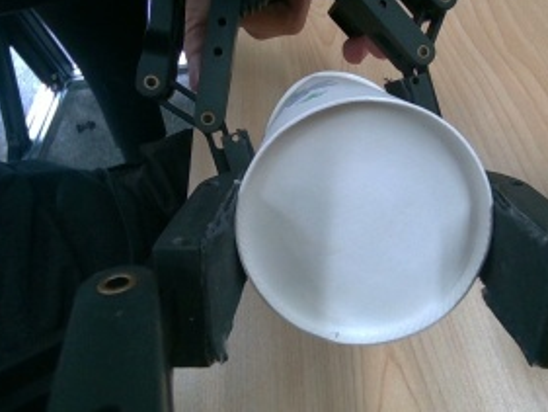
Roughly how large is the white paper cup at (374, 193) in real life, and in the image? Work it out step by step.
Actual size ~ 5.0 cm
Edges: (306, 331), (418, 108)
Size in the image = sqrt((418 - 306)**2 + (331 - 108)**2) = 250 px
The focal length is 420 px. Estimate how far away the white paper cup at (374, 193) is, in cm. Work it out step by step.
Distance = focal length * actual size / size in the image = 420 * 5.0 / 250 = 8.4 cm
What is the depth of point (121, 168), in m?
0.418
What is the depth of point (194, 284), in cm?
7.0
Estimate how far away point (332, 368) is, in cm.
18.7
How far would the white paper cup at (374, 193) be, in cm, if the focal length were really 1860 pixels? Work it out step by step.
Distance = focal length * actual size / size in the image = 1860 * 5.0 / 250 = 37.2 cm
